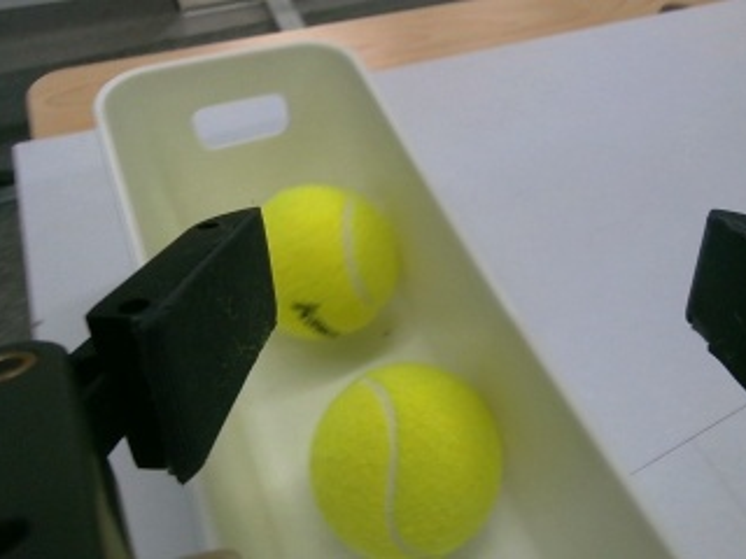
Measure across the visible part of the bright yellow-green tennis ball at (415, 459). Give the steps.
Actual size ≈ 6.7 cm
Opposite edges: (310, 464), (501, 456)
Apparent size = sqrt((501 - 310)^2 + (464 - 456)^2) = 191 px
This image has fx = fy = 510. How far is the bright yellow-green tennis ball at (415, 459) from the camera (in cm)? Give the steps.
Depth = focal length * actual size / apparent size = 510 * 6.7 / 191 = 17.9 cm
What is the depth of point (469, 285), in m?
0.17
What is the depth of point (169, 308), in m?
0.07
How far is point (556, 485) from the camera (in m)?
0.17
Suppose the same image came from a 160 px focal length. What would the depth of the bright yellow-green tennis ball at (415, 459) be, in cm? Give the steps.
Depth = focal length * actual size / apparent size = 160 * 6.7 / 191 = 5.6 cm
